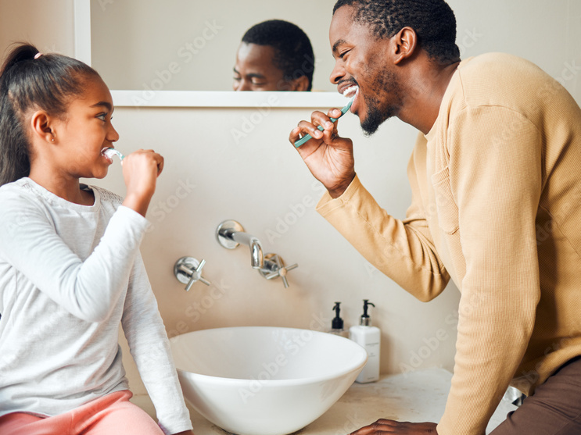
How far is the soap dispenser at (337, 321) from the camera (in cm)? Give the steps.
Edges: (336, 301), (344, 336)
Physical size ≈ 9.3 cm
Apparent size = √((344 - 336)² + (336 - 301)²) = 36 px
Focal length ≈ 620 px
Depth = focal length × physical size / apparent size = 620 × 9.3 / 36 = 160.2 cm
